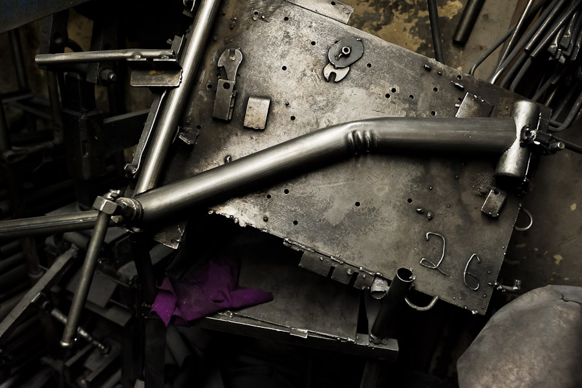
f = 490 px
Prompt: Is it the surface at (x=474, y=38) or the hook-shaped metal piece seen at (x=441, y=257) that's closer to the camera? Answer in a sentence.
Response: Depth-wise, of the surface at (x=474, y=38) and the hook-shaped metal piece seen at (x=441, y=257), the nearer is the hook-shaped metal piece seen at (x=441, y=257).

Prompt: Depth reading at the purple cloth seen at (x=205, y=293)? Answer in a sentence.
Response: The purple cloth seen at (x=205, y=293) has a depth from the camera of 75 centimeters.

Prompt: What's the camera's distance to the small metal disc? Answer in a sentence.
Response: From where the picture was taken, the small metal disc is about 73 centimeters away.

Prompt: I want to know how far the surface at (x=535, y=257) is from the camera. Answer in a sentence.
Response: From the viewpoint of this photo, the surface at (x=535, y=257) is 92 centimeters away.

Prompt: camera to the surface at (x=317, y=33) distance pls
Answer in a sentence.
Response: The surface at (x=317, y=33) has a depth from the camera of 74 centimeters.

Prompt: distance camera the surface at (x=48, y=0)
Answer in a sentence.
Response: The surface at (x=48, y=0) is at a depth of 71 centimeters.

